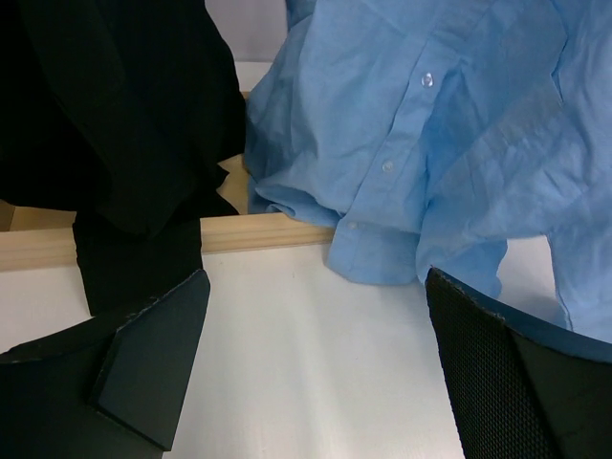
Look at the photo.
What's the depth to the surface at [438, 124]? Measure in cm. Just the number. 33.5
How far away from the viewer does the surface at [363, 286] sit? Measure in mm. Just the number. 455
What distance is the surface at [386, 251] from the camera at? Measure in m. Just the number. 0.438
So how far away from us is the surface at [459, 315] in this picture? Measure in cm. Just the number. 11.3
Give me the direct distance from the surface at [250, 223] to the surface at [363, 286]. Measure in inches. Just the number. 6.2
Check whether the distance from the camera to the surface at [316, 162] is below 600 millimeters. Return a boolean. True
